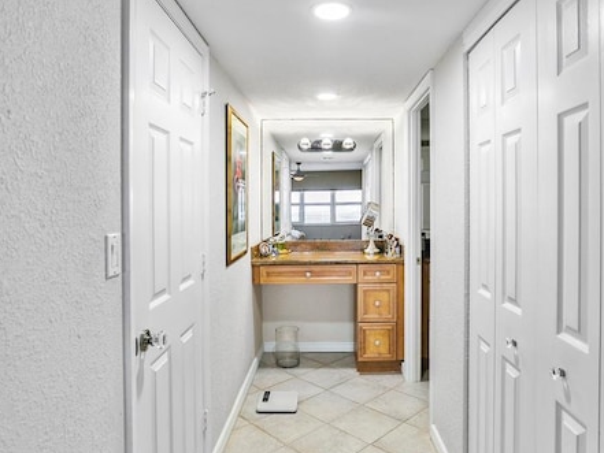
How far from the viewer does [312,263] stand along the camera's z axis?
365 cm

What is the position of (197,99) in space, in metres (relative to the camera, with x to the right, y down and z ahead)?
(-0.47, -0.58, 2.02)

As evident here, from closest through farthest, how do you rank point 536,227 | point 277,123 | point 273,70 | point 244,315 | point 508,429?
point 536,227 < point 508,429 < point 273,70 < point 244,315 < point 277,123

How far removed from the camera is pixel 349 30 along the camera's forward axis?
1.95 m

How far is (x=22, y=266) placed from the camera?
902 mm

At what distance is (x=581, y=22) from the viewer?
1069 millimetres

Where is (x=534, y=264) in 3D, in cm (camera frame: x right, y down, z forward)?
(73, 12, 133)

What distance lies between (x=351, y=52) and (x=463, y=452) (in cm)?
202

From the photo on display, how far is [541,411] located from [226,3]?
1804 millimetres

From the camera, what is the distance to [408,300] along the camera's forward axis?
3411 millimetres

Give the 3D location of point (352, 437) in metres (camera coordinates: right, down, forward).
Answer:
(0.31, 1.25, 2.62)

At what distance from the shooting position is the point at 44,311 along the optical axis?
0.98 m

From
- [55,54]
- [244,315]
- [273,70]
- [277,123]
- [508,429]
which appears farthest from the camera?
[277,123]

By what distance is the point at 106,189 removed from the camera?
1.24 metres

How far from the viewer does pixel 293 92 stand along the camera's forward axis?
121 inches

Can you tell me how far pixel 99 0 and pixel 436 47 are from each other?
1.58 m

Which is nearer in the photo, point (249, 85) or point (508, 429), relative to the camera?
point (508, 429)

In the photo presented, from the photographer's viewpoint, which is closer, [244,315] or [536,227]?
[536,227]

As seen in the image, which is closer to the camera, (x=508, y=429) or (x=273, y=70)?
(x=508, y=429)

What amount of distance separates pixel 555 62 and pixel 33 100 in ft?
4.28

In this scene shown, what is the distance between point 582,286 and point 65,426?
129cm

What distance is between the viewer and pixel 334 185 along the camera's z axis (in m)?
4.29

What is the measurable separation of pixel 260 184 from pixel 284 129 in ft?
2.05
